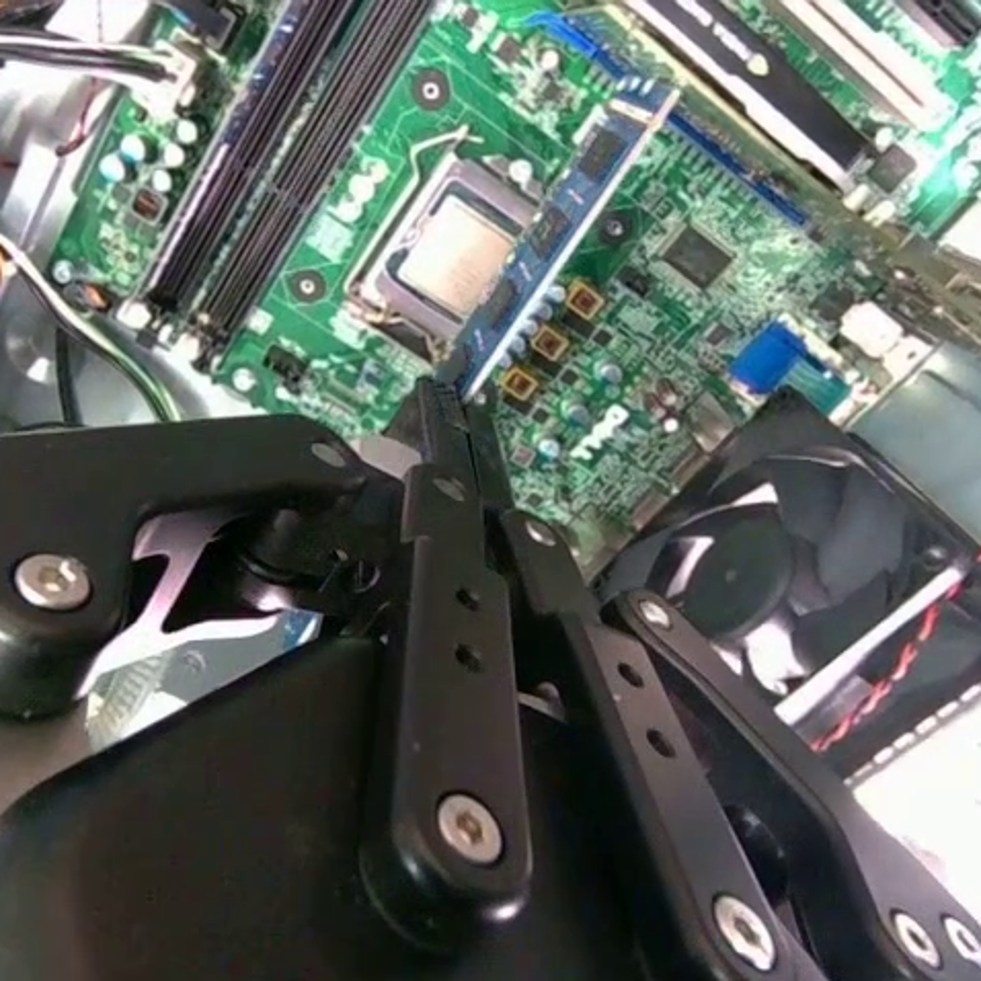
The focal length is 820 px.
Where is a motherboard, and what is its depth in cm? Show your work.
Position in the image: (626, 216)
Edge pixels: (60, 284), (961, 284)
Apparent size = 961 - 60 = 901 px
True size ≈ 27.7 cm
Depth = focal length * true size / apparent size = 820 * 27.7 / 901 = 25.2 cm
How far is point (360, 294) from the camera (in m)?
0.283
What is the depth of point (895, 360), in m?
0.255
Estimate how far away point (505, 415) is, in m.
0.307
